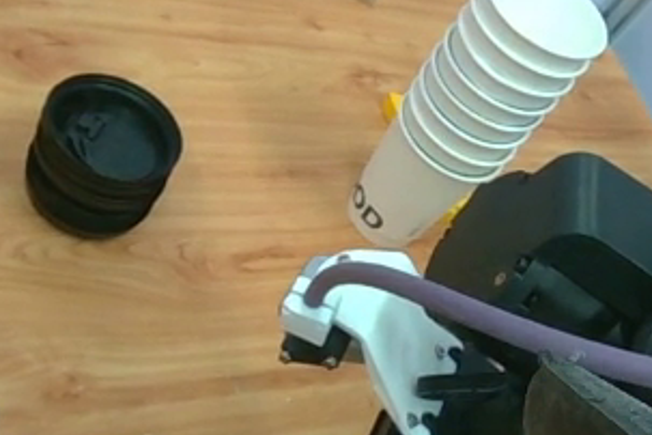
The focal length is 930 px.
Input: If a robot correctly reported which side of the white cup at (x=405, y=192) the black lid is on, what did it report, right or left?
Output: left
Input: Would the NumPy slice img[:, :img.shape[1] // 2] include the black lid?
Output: yes
